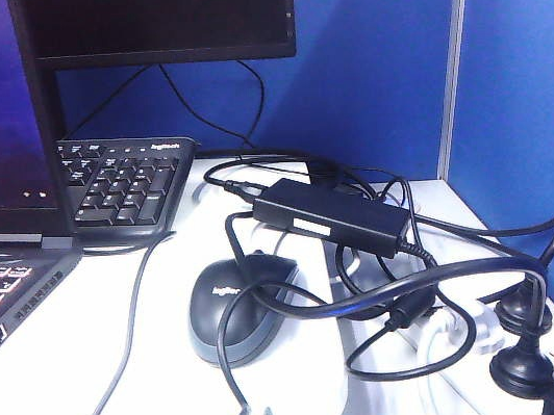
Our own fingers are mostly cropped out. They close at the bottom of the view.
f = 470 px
Question: Check the distance from my fingertips to the mouse at (236,309). Answer in centimeters.
Answer: 17.6 centimeters

Question: Check the distance from my fingertips to the power adapter at (329,217). Answer in centimeters.
Answer: 30.4 centimeters

Question: Check the distance from my fingertips to the keyboard at (127,178). Answer in centimeters.
Answer: 40.5 centimeters

